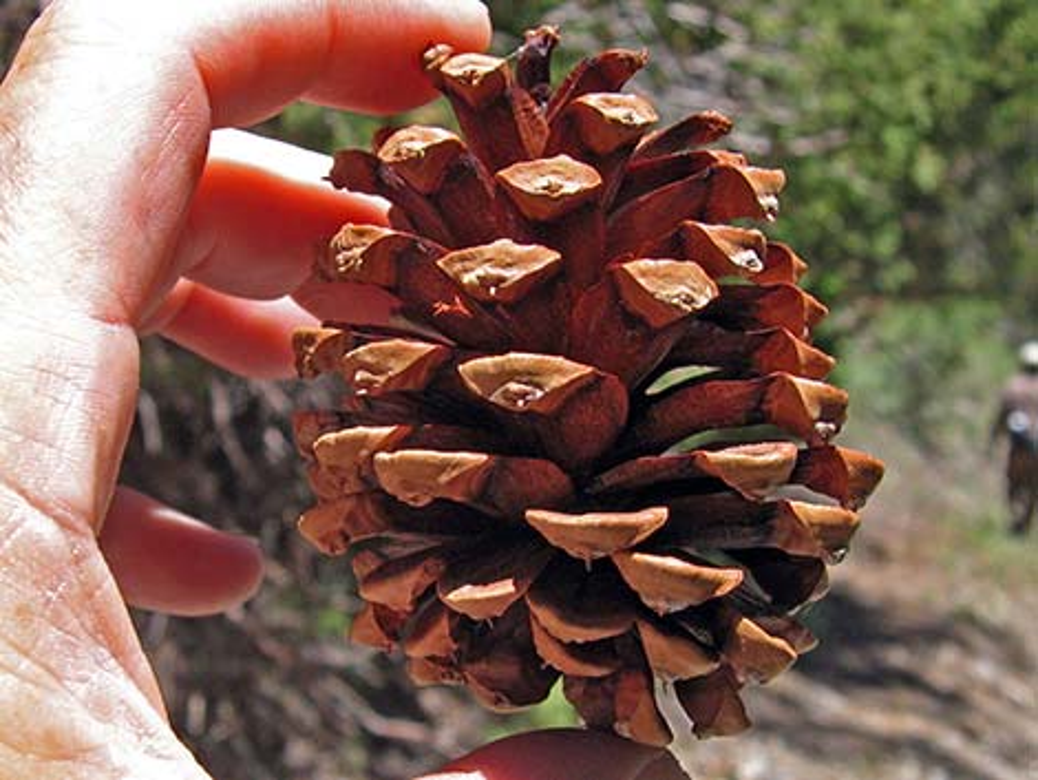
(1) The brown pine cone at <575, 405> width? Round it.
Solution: 7 centimetres wide.
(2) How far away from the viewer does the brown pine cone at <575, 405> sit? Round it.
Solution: I'd say 30 centimetres.
